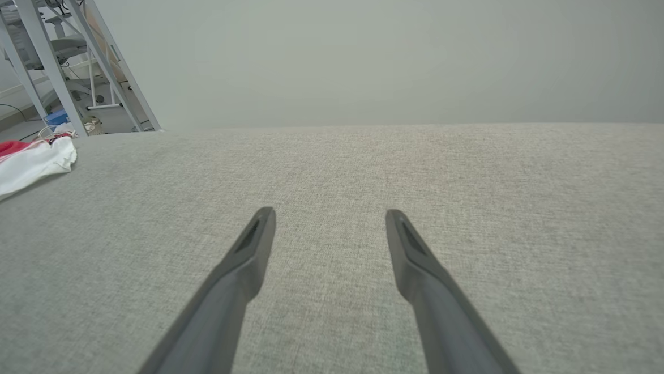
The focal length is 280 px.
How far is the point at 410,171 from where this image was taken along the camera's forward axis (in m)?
0.21

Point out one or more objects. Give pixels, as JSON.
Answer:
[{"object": "garment", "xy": [10, 163]}]

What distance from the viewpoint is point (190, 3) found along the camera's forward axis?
481 millimetres

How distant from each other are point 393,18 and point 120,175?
413 millimetres

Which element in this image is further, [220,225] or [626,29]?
[626,29]

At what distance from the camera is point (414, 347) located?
110mm

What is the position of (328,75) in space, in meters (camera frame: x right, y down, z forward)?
(-0.006, -0.198, 0.493)

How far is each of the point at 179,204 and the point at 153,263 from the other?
2.30 inches

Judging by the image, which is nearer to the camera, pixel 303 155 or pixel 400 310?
pixel 400 310

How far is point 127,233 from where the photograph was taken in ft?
0.62

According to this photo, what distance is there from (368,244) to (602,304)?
0.10m

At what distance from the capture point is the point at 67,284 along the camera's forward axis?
6.26 inches

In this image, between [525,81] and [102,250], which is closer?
[102,250]

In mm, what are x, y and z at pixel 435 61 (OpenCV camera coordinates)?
(160, -194, 434)

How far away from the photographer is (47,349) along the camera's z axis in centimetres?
12.7

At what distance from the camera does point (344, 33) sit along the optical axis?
444 millimetres

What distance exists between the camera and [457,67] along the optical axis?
1.412 ft

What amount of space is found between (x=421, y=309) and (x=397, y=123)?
47.0cm
